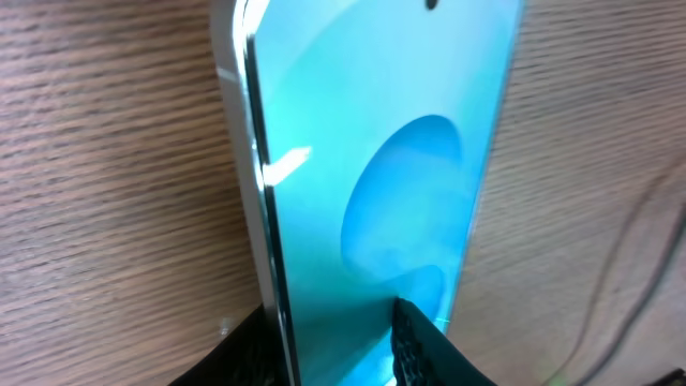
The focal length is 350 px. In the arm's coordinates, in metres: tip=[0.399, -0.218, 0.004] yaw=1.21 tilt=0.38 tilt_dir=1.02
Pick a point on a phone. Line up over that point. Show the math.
Phone: at (362, 79)
Spot straight below the gripper: (340, 317)
Offset right in the picture ≈ 0.005 m
Offset up in the picture ≈ 0.062 m
Picture right, in the arm's axes = (cos(yaw), sin(yaw)) = (cos(1.21), sin(1.21)) = (0.353, 0.936)
Picture up, in the arm's axes = (-sin(yaw), cos(yaw)) = (-0.936, 0.353)
Move = offset right · picture right + offset up · picture up = 0.005 · (0.353, 0.936) + 0.062 · (-0.936, 0.353) = (-0.056, 0.027) m
Goal = tip + move = (0.399, -0.218) + (-0.056, 0.027) = (0.343, -0.191) m
Length of the move = √((-0.056)² + 0.027²) = 0.062 m
Already lined up (within 0.02 m)? 0.062 ≥ 0.02, so no
